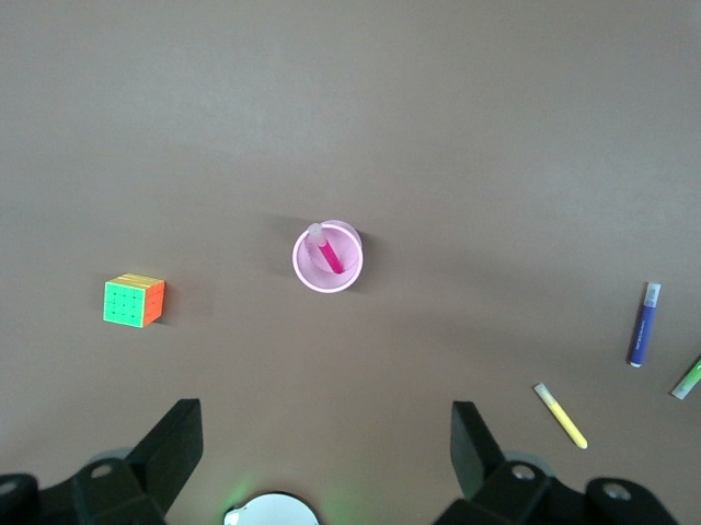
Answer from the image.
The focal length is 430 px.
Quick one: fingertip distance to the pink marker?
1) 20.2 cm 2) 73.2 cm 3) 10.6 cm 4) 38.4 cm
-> 4)
